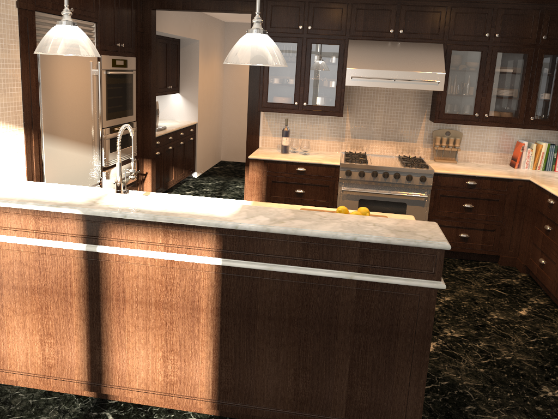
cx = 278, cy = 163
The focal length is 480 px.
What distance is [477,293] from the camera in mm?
4133

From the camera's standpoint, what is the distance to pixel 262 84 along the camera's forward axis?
510 cm

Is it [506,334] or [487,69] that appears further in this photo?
[487,69]

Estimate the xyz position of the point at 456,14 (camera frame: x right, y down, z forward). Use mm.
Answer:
(1746, -1465, 4721)

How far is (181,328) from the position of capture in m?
2.38

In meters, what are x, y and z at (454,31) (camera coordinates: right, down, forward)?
(1.73, -1.31, 4.74)

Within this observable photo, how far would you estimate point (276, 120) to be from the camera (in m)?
5.46

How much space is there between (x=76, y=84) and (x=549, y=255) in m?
4.33

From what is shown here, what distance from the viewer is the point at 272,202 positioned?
5.01 m

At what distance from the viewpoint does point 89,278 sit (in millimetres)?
2399

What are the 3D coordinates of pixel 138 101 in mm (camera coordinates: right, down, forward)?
(-1604, -717, 5499)

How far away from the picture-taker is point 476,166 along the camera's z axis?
504 centimetres

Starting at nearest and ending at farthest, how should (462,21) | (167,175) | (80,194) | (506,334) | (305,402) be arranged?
(305,402)
(80,194)
(506,334)
(462,21)
(167,175)

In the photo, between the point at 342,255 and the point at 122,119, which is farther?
the point at 122,119

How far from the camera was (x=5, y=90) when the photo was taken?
335cm

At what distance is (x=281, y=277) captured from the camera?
7.37 ft

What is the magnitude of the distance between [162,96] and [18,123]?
13.8ft

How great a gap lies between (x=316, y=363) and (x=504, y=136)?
12.5 ft

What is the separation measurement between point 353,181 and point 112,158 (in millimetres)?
2471

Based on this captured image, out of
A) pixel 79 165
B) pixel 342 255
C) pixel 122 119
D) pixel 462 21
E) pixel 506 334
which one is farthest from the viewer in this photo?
pixel 122 119

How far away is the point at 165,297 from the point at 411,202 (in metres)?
3.08

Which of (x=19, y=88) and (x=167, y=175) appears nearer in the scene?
(x=19, y=88)

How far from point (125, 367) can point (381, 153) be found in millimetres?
3667
